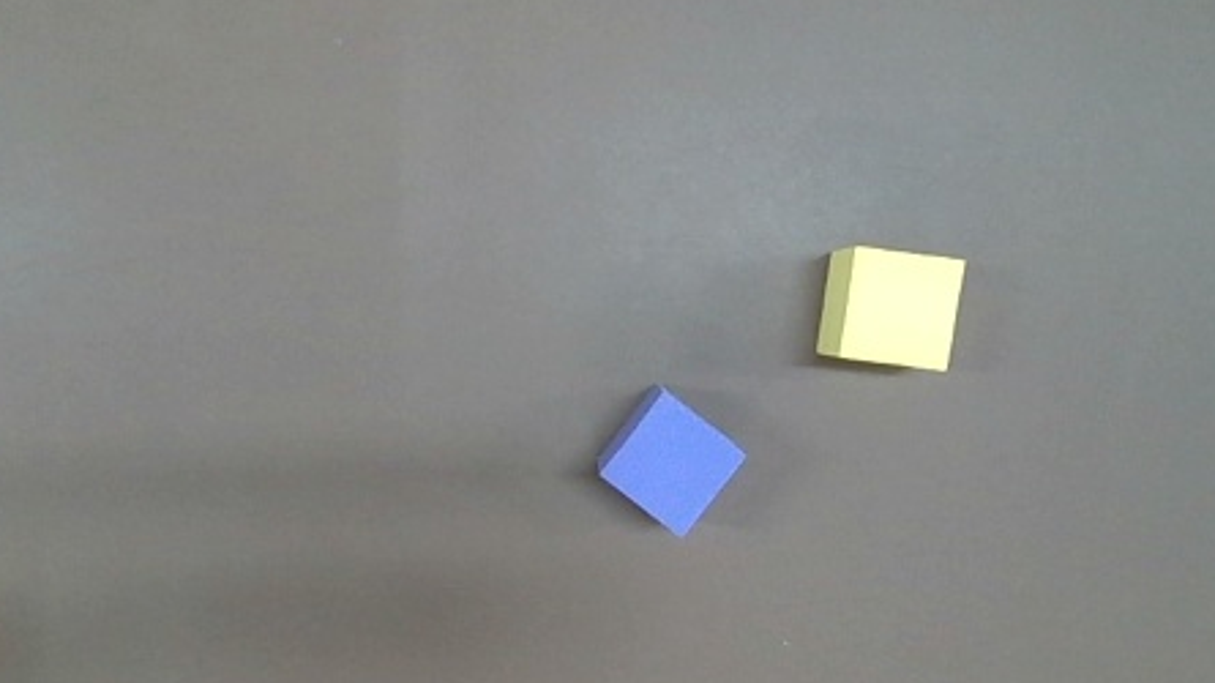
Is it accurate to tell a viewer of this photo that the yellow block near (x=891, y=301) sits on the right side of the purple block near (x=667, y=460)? yes
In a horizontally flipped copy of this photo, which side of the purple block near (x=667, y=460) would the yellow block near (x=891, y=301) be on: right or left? left
